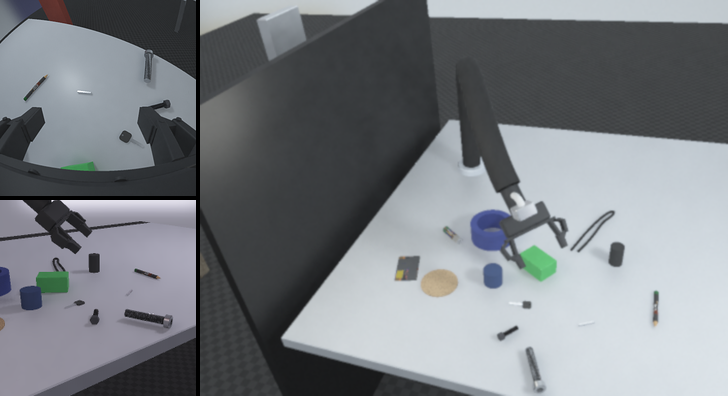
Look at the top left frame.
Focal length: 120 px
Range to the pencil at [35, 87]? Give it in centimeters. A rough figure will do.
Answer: Around 29 cm
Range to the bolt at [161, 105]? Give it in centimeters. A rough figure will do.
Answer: Around 20 cm
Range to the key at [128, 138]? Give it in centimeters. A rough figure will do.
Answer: Around 20 cm
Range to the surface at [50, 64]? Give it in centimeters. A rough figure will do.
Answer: Around 33 cm
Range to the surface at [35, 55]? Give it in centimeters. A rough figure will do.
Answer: Around 38 cm
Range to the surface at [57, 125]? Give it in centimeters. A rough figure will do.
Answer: Around 24 cm
